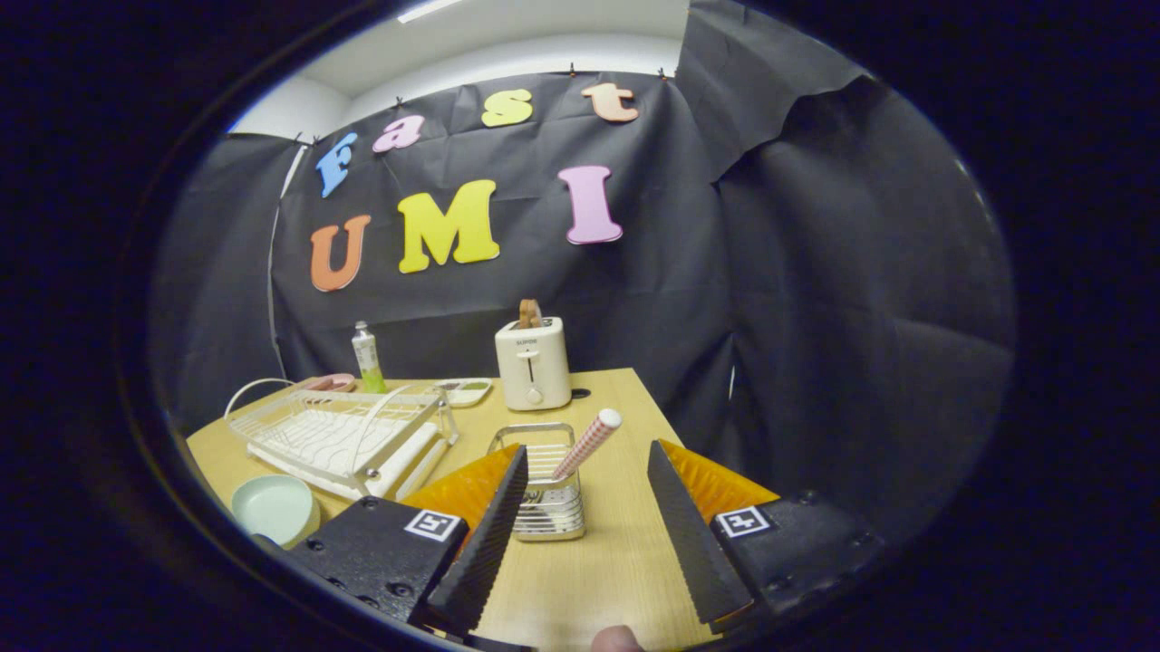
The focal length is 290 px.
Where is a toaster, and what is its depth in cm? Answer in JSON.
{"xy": [533, 362], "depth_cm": 50.2}
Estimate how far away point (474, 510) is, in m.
0.078
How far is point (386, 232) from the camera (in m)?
0.777
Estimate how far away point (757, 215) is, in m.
0.628
